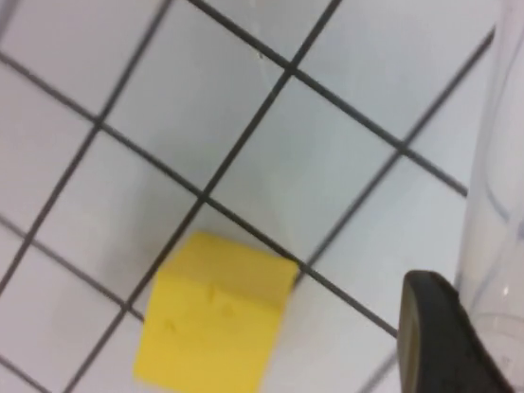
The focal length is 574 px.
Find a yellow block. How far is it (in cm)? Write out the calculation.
Pixel: (214, 318)
Opposite edges: (149, 300), (276, 337)
Size in the image = sqrt((276 - 149)^2 + (337 - 300)^2) = 132 px
Actual size: about 3.7 cm
Depth = focal length * actual size / size in the image = 574 * 3.7 / 132 = 16.1 cm
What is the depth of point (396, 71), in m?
0.174
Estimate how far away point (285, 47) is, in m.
0.178
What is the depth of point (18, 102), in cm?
19.6
